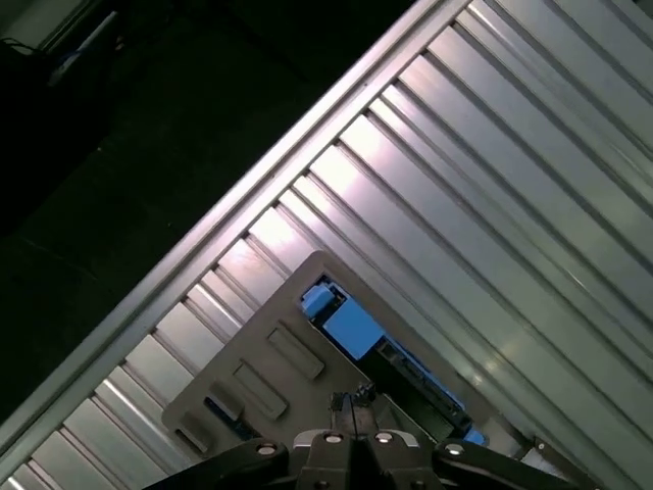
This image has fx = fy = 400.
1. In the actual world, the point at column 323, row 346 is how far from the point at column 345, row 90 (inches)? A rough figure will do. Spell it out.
Nine inches.
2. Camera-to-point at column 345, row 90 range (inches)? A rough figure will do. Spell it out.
Fifteen inches.
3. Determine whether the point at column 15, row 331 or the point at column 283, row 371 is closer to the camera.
The point at column 283, row 371.
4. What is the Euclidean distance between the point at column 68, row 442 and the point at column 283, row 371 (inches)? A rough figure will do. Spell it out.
Eight inches.
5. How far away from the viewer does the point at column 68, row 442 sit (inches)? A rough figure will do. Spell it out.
Fourteen inches.
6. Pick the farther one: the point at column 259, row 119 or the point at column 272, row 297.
The point at column 259, row 119.
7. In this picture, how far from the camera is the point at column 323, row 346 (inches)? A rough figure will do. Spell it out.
Fourteen inches.
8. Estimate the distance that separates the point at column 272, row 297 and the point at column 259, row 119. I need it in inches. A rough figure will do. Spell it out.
Thirty-six inches.
